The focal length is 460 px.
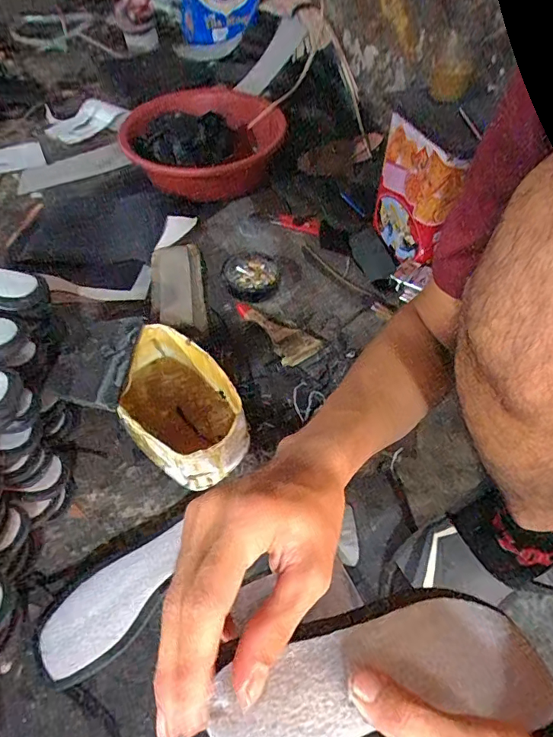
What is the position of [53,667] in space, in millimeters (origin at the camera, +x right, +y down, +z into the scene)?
(-226, 304, 464)

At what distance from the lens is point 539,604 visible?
507mm

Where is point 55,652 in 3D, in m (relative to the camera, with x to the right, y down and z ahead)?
(-0.227, 0.292, 0.470)

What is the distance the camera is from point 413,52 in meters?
0.851

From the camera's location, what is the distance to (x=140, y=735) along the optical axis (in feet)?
1.452

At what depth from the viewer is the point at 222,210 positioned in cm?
93.6

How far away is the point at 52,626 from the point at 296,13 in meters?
1.256

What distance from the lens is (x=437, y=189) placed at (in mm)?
678

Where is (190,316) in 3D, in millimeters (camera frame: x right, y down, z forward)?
(-136, -83, 728)

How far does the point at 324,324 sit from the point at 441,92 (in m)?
0.390

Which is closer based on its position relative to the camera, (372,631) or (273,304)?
(372,631)

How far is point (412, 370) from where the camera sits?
1.250 feet

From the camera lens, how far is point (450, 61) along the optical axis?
695 mm

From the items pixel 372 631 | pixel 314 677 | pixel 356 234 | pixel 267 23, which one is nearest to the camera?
pixel 314 677

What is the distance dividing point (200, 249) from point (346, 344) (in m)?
0.314

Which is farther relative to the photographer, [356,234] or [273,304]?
[356,234]

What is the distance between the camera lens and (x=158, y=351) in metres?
0.629

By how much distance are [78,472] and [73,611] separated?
0.578ft

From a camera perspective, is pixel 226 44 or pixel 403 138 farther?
pixel 226 44

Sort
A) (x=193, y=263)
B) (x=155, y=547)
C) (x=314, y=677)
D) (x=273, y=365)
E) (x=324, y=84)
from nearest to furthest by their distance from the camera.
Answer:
(x=314, y=677) < (x=155, y=547) < (x=273, y=365) < (x=193, y=263) < (x=324, y=84)

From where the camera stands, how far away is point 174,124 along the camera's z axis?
36.58 inches

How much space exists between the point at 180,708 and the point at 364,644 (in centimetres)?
11.1

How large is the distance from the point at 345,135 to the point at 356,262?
15.04 inches
